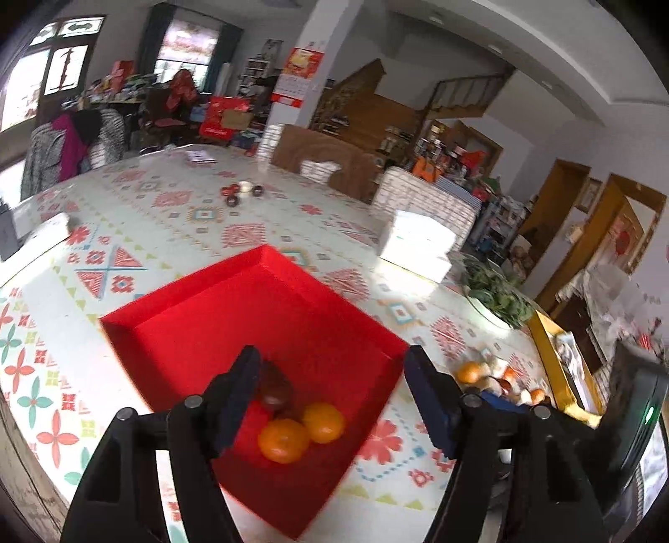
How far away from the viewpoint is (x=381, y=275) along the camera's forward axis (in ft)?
1.44

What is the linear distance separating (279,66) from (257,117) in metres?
3.82

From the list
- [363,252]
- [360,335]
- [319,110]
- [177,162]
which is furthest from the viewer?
[319,110]

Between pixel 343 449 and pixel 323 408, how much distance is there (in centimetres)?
4.7

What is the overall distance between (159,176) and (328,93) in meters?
3.27

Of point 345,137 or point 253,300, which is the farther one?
point 345,137

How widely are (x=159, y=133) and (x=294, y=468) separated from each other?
3407 millimetres

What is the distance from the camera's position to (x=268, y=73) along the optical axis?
14.468 ft

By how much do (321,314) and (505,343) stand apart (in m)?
0.39

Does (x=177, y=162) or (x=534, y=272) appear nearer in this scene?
(x=177, y=162)

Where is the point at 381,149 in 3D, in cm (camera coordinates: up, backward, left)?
(179.9, -312.8, -64.5)

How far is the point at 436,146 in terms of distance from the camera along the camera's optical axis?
2.45m

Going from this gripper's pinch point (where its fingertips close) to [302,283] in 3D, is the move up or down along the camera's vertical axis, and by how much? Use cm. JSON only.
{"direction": "up", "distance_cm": 3.2}

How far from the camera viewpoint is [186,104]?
7.579 ft

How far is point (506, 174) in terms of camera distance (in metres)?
3.63

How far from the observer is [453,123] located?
3500 mm

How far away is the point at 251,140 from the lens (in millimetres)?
2193

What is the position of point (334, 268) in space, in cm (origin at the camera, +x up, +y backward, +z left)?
(2.1, -40.7, -0.2)

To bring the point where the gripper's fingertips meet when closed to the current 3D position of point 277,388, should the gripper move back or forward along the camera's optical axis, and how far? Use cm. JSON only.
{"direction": "forward", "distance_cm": 6.2}

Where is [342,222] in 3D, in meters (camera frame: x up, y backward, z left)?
(0.130, -0.558, -0.019)

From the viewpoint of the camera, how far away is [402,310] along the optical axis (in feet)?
1.25

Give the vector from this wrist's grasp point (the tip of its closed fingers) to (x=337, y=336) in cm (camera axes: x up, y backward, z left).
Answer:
(-2.9, -16.0, -0.5)

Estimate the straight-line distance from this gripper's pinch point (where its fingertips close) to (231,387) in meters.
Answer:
0.06

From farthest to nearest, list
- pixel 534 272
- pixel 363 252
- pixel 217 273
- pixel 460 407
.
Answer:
pixel 534 272, pixel 363 252, pixel 217 273, pixel 460 407

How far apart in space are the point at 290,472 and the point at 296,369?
0.335 feet

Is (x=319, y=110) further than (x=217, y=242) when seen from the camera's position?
Yes

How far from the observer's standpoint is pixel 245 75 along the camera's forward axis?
4433 mm
